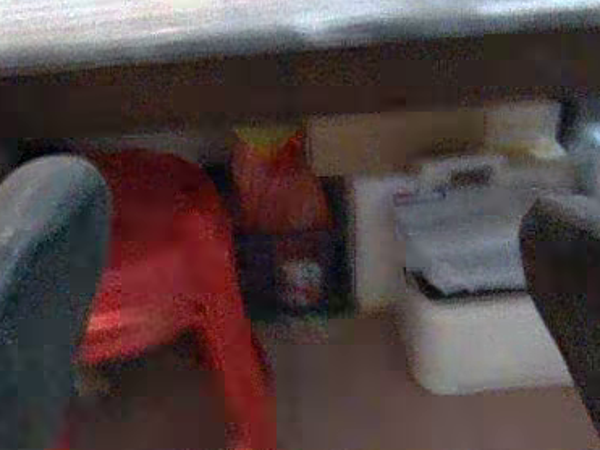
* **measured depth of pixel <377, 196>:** 111.1 centimeters
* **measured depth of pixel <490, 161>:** 106.8 centimeters
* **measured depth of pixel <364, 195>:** 110.8 centimeters
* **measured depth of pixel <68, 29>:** 50.7 centimeters
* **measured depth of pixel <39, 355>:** 7.5 centimeters
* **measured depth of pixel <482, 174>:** 108.5 centimeters
